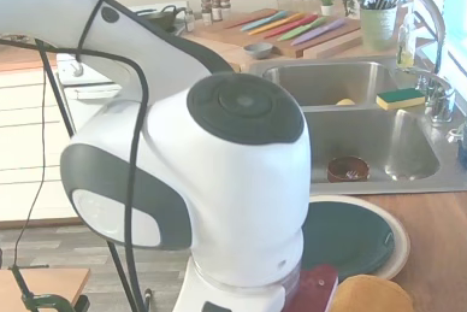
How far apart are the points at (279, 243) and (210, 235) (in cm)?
4.7
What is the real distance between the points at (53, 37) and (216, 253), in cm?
22.7
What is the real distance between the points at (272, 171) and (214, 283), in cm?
11.6
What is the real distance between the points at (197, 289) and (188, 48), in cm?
19.1
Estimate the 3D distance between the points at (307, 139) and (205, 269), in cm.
12.6
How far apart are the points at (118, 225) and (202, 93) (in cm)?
11.1
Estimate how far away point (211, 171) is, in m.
0.268
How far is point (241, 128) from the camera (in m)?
0.253
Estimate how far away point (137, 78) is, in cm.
35.1
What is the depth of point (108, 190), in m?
0.290
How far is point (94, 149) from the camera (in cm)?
29.4
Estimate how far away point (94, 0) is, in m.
0.364
